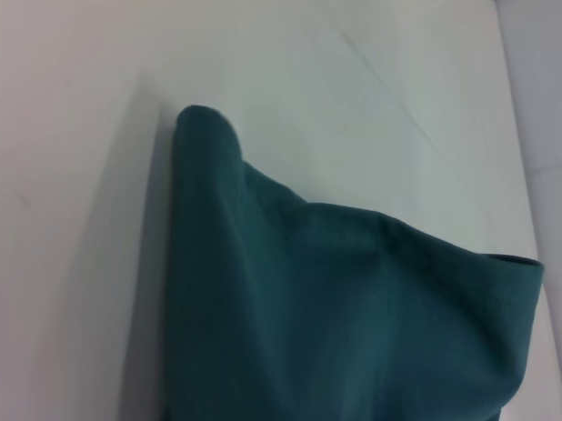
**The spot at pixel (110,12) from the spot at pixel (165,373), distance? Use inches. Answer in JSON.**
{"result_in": 5.4}

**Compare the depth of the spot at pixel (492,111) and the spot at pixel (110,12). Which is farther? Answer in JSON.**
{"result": "spot at pixel (492,111)"}

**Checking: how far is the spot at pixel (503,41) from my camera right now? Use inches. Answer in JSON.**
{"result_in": 41.9}

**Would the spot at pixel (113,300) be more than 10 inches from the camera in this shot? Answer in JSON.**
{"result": false}

